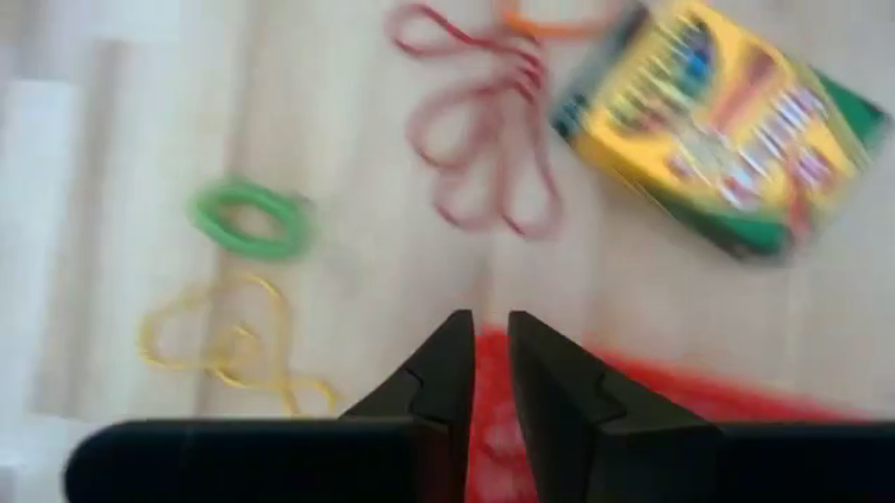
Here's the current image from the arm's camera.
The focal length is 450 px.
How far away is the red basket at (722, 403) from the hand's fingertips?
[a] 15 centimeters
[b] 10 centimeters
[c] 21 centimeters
[a] 15 centimeters
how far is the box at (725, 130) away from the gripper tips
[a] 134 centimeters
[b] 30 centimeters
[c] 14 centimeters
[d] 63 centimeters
[c] 14 centimeters
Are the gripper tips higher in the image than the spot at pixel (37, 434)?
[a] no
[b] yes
[b] yes
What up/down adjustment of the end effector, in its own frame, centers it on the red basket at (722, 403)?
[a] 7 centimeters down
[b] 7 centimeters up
[a] 7 centimeters down
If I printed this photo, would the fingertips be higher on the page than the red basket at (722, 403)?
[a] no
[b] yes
[b] yes
